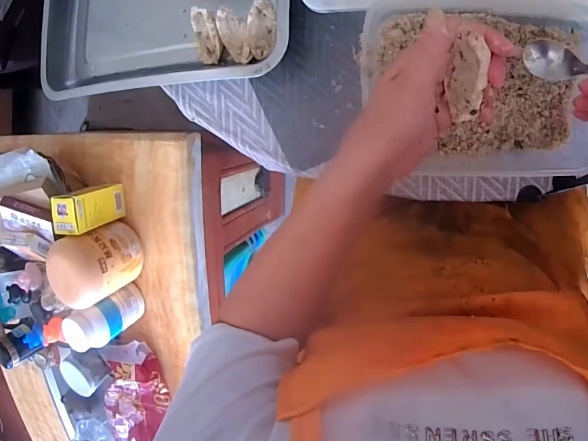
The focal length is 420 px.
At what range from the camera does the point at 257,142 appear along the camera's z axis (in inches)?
16.97

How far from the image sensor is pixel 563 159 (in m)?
0.322

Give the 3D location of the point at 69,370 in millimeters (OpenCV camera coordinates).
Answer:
(-434, 280, 667)

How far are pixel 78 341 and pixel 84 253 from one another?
14.3 cm

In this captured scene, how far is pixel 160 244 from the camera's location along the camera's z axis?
0.657m

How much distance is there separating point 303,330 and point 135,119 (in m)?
1.091

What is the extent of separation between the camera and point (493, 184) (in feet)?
1.241

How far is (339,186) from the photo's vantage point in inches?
10.68

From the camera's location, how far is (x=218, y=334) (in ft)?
1.076

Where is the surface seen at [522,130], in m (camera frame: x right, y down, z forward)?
(0.208, -0.083, 0.337)

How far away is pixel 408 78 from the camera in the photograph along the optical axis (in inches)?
8.86

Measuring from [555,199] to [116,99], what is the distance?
131.4cm

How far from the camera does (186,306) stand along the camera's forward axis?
2.215 feet

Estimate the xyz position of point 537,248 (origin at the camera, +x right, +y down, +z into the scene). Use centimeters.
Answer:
(25.0, 3.2, 37.9)

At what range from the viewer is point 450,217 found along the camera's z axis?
42.4 centimetres
